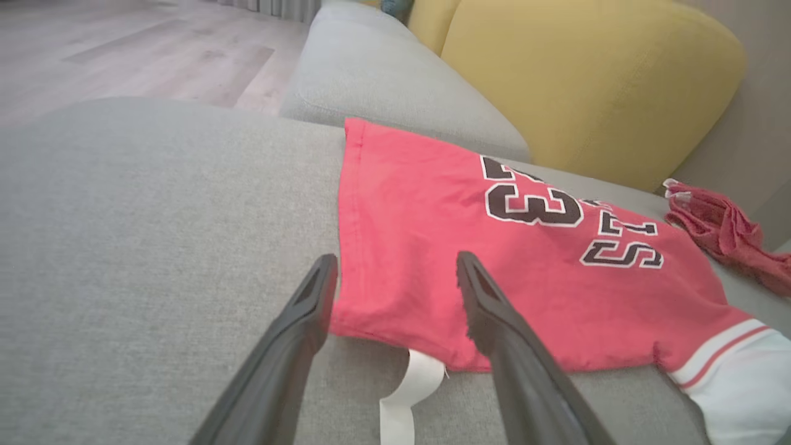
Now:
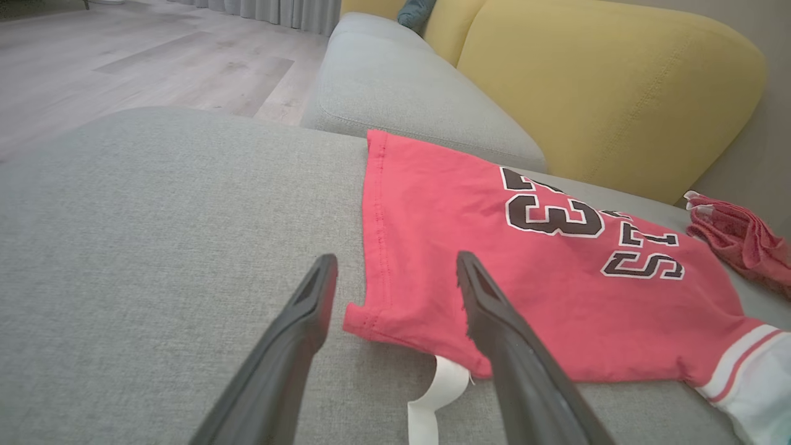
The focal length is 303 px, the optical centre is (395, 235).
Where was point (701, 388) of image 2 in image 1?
[673, 373]
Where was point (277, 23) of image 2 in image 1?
[256, 10]
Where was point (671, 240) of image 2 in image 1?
[650, 229]
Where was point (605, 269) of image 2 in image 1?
[584, 258]
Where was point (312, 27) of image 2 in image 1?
[293, 15]
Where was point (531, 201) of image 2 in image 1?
[511, 191]
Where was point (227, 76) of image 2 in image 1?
[204, 66]
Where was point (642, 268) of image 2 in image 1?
[622, 257]
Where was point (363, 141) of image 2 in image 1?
[341, 130]
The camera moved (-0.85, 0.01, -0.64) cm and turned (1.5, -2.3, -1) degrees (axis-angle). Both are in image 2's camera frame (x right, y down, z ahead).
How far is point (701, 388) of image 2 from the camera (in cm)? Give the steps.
Match in image 1: (673, 373)
Lens distortion: too large to triangulate
Depth: about 20.8 cm
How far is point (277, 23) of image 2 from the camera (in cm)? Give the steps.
Match in image 1: (256, 10)
Lens distortion: small
Corrected for the turn = (256, 10) rotated by (-1.5, 2.3, 1) degrees = (277, 24)
Parallax in y = 24 - 23 = 1 px, too small to triangulate
Depth: about 310.3 cm
